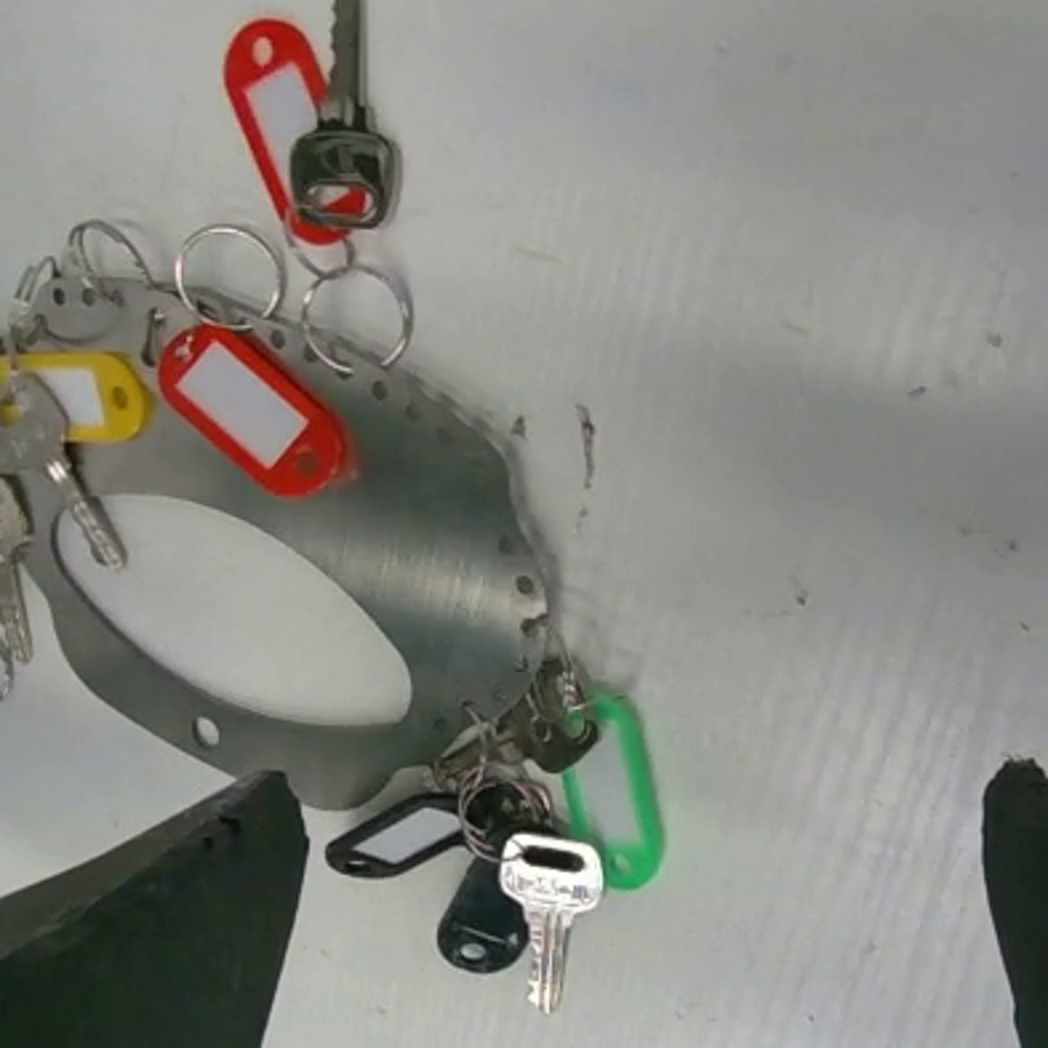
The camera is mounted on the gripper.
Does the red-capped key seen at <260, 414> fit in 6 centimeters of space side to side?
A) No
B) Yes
B
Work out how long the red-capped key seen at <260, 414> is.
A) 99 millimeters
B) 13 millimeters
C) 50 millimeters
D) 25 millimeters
C
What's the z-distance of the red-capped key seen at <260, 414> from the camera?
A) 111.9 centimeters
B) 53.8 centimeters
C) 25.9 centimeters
C
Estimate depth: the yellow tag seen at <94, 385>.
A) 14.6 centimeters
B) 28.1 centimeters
B
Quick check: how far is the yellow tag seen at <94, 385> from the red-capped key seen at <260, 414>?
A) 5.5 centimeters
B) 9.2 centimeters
A
